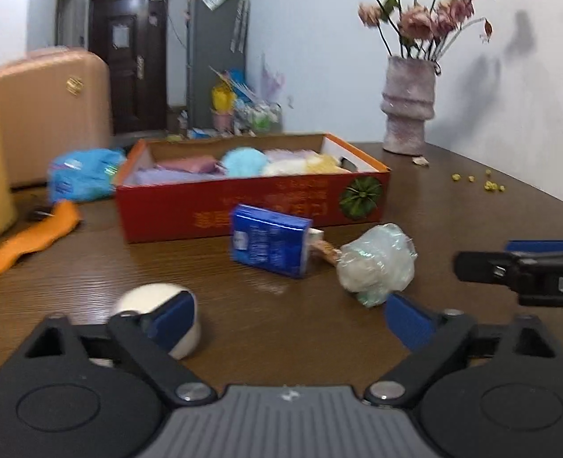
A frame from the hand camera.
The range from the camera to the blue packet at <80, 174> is 44.4 centimeters.
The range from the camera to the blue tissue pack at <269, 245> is 30.9 centimeters.
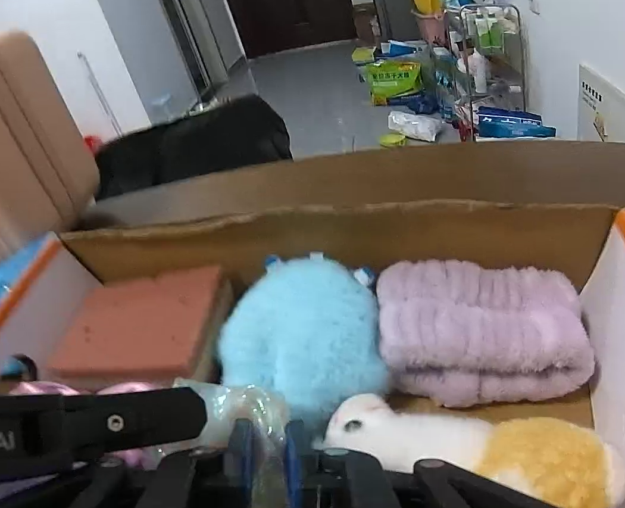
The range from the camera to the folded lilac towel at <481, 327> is 17.8 centimeters.
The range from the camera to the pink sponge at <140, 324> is 22.9 centimeters.
